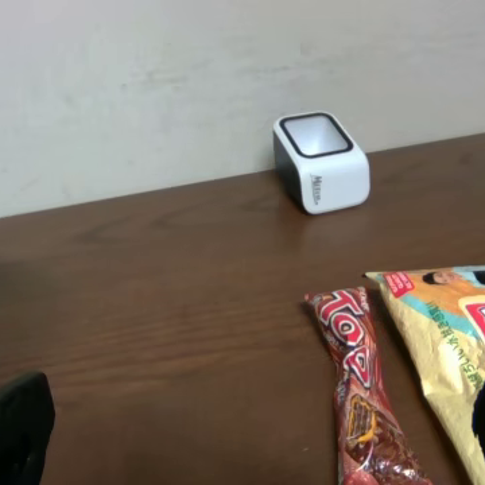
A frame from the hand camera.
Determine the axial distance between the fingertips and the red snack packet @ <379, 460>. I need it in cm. ~8.8 cm
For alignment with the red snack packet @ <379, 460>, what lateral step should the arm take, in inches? right 2.5 in
